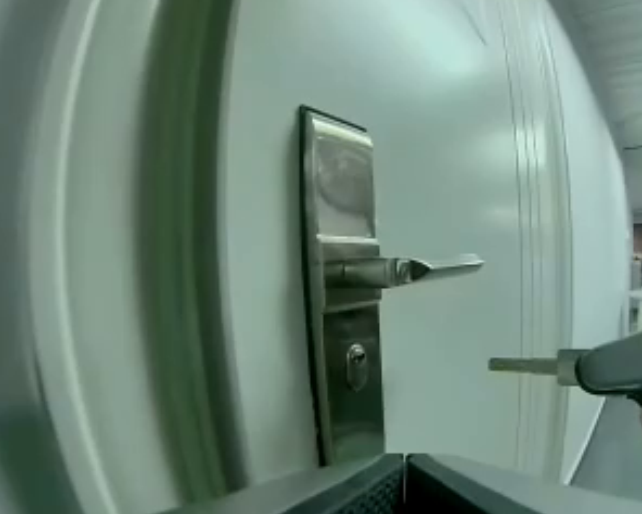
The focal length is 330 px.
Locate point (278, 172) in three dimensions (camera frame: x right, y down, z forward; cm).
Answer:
(-3.1, -6.0, 23.6)

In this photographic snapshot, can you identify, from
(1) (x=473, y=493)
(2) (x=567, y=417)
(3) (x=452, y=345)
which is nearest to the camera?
(1) (x=473, y=493)

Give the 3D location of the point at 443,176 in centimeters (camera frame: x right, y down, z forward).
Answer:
(14.3, -9.9, 37.1)

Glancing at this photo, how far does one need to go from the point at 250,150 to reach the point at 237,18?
10.3 centimetres

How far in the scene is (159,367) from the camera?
0.619ft

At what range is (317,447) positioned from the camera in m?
0.234

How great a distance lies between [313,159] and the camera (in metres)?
0.245

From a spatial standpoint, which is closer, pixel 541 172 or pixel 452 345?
pixel 452 345

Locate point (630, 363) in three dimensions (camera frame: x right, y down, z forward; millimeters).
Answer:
(159, 53, 117)

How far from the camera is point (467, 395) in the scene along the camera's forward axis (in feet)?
1.251

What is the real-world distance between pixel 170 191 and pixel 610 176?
2.520m

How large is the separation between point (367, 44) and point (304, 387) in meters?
0.322

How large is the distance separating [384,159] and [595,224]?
132.8 cm

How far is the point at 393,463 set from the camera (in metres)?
0.087

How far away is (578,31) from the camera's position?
4.903 ft

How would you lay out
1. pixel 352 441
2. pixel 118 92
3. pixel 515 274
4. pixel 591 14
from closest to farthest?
1. pixel 118 92
2. pixel 352 441
3. pixel 515 274
4. pixel 591 14

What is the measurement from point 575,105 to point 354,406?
1.427 metres

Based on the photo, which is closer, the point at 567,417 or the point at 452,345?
the point at 452,345

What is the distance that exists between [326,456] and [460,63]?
1.732ft

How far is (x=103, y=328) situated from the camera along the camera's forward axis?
0.174m

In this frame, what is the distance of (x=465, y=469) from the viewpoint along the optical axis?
0.253ft

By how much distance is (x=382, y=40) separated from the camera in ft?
1.038
